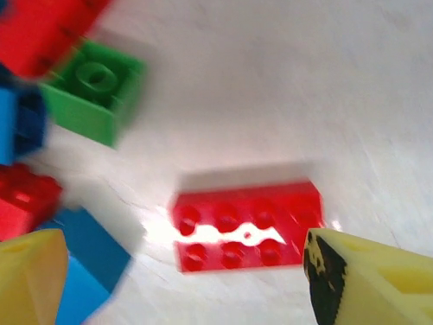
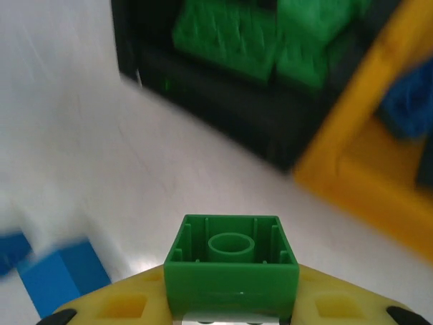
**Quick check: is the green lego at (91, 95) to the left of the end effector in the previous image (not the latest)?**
yep

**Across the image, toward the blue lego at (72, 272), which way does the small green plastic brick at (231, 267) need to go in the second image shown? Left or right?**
left

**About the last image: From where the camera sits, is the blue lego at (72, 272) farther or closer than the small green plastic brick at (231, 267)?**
farther

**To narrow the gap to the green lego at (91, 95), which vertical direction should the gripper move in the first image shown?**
up

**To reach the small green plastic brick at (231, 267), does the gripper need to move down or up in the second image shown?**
up

